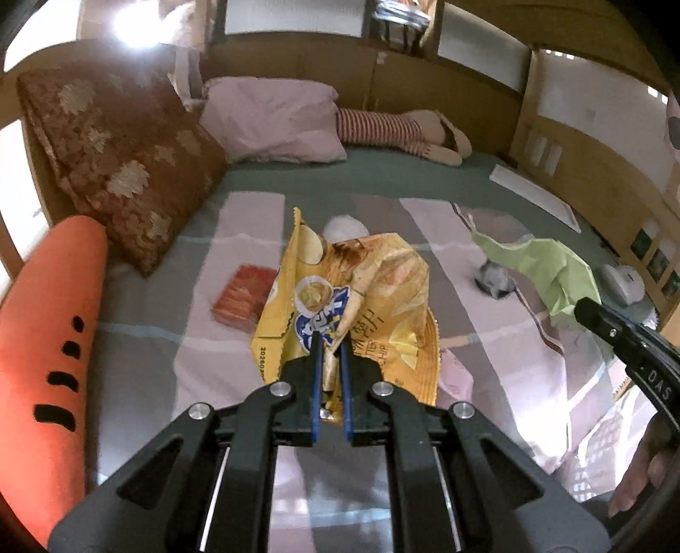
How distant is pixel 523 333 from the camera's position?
335mm

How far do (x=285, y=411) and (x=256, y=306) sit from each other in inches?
9.66

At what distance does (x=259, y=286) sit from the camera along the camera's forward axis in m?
0.324

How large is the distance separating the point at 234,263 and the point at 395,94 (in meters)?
1.263

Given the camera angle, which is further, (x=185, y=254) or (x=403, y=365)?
(x=185, y=254)

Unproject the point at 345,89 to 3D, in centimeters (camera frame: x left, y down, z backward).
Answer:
(-7.7, -91.9, -107.0)

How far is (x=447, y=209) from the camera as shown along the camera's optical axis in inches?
23.74

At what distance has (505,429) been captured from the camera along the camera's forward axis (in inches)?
8.73

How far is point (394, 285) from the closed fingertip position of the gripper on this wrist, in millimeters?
44

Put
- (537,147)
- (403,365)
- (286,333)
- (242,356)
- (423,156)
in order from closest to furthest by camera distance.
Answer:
(403,365) < (286,333) < (242,356) < (423,156) < (537,147)

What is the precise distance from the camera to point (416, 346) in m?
0.133

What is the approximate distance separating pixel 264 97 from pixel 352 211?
57.2cm

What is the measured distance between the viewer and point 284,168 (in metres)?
0.690

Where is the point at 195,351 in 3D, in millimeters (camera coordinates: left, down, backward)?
(159, 91, -271)

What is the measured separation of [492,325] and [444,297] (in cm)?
9.2

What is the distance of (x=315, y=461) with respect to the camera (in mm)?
201

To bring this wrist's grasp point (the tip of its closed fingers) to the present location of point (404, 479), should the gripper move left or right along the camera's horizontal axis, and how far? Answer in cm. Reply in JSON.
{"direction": "right", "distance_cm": 1.7}

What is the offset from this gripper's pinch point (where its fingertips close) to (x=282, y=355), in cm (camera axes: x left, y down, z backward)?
(2.6, 1.1, -1.0)

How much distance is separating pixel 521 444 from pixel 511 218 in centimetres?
57.4

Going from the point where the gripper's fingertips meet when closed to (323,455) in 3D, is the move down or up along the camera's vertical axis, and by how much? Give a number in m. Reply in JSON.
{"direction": "down", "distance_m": 0.138}

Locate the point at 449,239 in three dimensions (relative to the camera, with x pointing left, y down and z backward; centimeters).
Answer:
(-25.2, -7.4, -50.5)

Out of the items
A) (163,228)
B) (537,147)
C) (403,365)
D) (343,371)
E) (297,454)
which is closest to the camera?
(343,371)

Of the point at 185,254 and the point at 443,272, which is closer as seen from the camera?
the point at 185,254

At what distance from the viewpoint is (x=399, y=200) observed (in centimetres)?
60.6

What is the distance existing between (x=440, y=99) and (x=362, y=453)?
1577mm

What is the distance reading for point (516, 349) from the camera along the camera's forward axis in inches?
12.24
